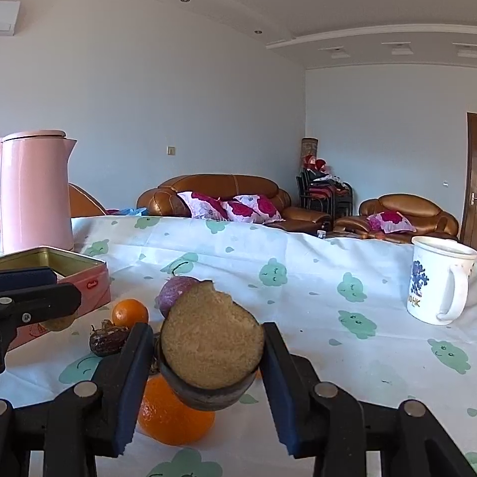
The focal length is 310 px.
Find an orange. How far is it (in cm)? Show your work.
Location: (128, 311)
Endpoints: (111, 313), (148, 313)
Size in pixels = 148 - 111 = 37 px
Physical size ≈ 3.5 cm
Depth = focal length · physical size / size in pixels = 310 · 3.5 / 37 = 29.3 cm
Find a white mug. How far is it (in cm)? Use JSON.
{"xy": [443, 264], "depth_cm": 28.0}
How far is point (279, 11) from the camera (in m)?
2.677
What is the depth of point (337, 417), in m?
0.061
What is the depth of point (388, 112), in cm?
344.4
